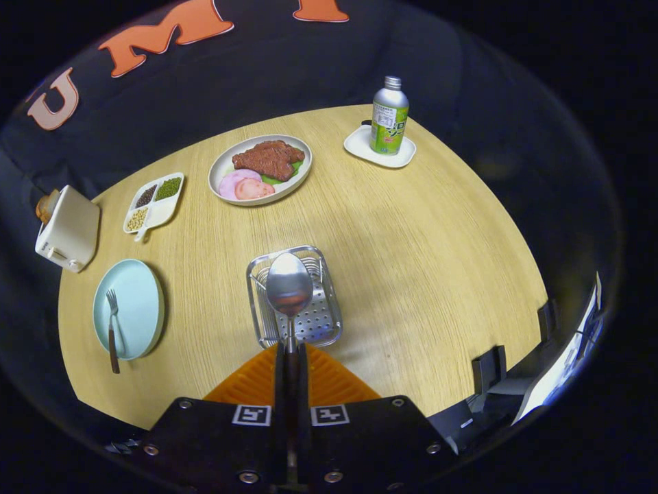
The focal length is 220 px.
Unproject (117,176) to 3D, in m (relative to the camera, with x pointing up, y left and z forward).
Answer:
(0.325, 0.767, 0.516)

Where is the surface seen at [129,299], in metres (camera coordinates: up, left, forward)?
(-0.107, 0.353, 0.273)

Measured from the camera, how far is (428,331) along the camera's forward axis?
265 millimetres

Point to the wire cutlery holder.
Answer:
(328,328)

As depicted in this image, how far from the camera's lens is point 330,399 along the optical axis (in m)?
0.07

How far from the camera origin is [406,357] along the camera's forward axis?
24.9 cm

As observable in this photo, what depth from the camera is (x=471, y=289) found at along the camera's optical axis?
0.29m

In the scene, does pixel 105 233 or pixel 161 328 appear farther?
pixel 105 233

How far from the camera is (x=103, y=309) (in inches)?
9.90

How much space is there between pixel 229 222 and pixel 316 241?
5.97 inches

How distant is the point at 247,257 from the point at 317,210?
0.452 feet

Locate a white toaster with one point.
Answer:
(68,228)

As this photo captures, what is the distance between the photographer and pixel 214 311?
10.94 inches

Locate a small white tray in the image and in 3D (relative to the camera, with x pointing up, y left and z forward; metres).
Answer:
(358, 145), at (0.247, -0.070, 0.431)

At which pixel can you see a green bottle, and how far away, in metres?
(388, 115), 0.316 metres

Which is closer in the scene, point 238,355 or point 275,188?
point 238,355

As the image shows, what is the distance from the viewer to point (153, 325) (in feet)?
0.83

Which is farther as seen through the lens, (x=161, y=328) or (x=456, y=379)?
(x=161, y=328)

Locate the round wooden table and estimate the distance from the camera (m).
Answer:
(431, 261), 0.310 m

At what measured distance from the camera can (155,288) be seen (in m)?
0.26

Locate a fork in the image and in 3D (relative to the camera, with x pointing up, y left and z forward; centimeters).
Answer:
(111,333), at (-17.1, 36.9, 21.9)

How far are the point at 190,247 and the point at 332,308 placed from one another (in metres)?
0.26

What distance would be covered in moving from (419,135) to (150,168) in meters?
0.76
